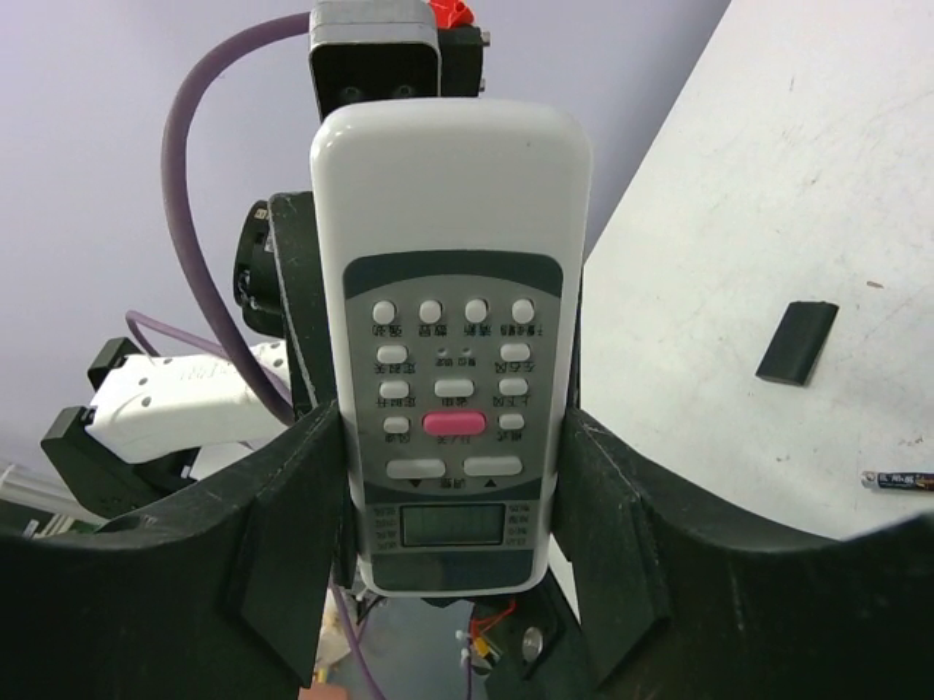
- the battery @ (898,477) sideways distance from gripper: Right 9 inches.
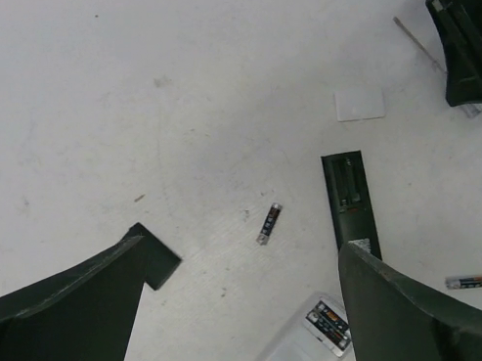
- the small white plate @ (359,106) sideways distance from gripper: Right 4 inches.
